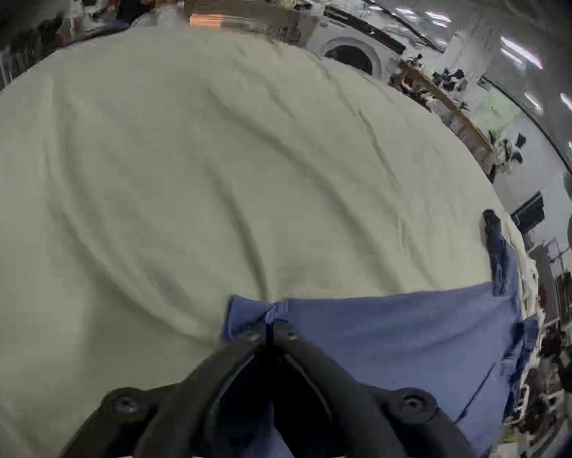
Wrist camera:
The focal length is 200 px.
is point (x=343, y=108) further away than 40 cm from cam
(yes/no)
No
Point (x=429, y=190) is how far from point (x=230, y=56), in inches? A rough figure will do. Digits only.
14
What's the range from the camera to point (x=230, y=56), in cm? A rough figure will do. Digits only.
25
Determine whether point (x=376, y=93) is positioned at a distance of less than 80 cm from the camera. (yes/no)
Yes
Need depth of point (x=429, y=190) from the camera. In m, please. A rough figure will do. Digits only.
0.23
